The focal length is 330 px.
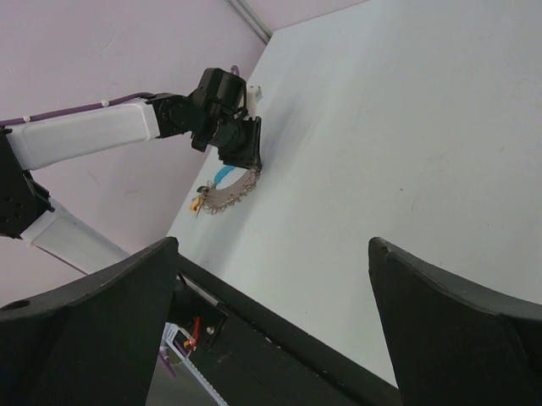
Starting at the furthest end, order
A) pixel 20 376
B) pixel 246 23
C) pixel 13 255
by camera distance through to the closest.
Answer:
pixel 246 23
pixel 13 255
pixel 20 376

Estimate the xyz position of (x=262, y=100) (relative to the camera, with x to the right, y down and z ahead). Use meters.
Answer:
(-0.033, -0.271, 0.854)

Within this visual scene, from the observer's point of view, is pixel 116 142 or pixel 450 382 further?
pixel 116 142

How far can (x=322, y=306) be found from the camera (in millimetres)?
482

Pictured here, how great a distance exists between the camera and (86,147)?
1.444 ft

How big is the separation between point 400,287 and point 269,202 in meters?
0.553

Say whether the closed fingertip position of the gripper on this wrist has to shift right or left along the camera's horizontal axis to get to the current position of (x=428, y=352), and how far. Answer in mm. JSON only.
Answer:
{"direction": "right", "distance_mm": 44}

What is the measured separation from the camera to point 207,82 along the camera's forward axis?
52.5 cm

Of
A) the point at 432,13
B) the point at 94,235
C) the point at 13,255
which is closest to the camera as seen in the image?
the point at 94,235

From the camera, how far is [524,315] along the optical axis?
0.197 ft

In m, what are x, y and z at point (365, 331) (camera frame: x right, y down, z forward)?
(0.117, 0.163, 0.425)

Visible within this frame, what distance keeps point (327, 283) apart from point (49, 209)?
0.400 metres

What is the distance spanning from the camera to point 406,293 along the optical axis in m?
0.106

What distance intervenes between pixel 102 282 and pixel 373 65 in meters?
0.669

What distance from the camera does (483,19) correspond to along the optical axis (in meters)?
0.523

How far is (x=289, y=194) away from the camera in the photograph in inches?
24.90

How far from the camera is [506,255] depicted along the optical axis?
362mm

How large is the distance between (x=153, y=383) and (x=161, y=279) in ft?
2.107

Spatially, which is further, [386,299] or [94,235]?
[94,235]

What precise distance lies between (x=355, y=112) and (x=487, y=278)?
0.368m

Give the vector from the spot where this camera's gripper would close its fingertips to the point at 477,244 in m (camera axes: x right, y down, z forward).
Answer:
(0.239, 0.029, 0.237)

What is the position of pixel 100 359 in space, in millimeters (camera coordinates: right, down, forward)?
(-44, 39, 83)

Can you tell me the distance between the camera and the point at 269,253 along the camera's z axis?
0.598 meters

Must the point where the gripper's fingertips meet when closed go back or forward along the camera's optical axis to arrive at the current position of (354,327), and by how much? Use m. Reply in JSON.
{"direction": "forward", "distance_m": 0.287}

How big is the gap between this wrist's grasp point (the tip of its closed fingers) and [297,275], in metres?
0.400

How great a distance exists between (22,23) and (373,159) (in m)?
0.731

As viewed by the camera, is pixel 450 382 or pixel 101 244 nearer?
pixel 450 382
